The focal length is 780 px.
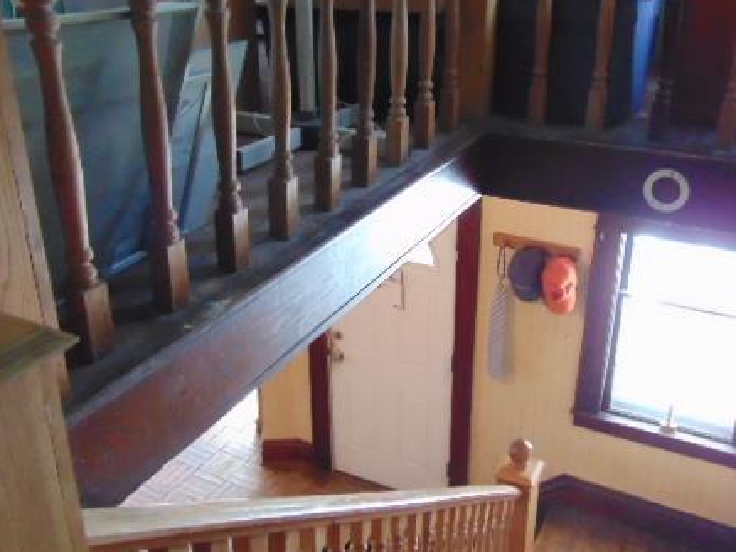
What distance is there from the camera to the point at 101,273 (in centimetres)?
149

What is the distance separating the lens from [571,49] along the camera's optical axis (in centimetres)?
235

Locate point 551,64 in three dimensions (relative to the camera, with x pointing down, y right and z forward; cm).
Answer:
(-66, 58, 240)

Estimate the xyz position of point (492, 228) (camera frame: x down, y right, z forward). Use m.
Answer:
(-0.26, 0.68, 4.22)

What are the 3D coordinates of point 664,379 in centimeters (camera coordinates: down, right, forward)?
(57, 163, 419)

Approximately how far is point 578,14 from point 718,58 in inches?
19.5

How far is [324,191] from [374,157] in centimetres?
22

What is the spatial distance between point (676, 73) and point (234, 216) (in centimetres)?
166

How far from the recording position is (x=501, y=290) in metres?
4.28

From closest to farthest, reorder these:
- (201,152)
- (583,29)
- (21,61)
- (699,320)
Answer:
(21,61) < (201,152) < (583,29) < (699,320)

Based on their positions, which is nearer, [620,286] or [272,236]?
[272,236]

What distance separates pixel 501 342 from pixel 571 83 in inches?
87.1

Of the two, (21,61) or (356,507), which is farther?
(356,507)

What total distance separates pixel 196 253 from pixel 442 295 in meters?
3.03

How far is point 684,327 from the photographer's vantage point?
13.2ft

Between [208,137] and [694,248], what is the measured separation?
3.00 metres

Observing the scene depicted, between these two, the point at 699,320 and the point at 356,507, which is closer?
the point at 356,507

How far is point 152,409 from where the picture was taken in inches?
51.2

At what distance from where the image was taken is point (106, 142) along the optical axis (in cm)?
139

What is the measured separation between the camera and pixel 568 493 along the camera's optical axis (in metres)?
4.51

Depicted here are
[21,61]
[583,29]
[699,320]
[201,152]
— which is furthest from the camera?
[699,320]

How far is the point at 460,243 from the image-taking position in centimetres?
432

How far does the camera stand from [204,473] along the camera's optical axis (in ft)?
16.7
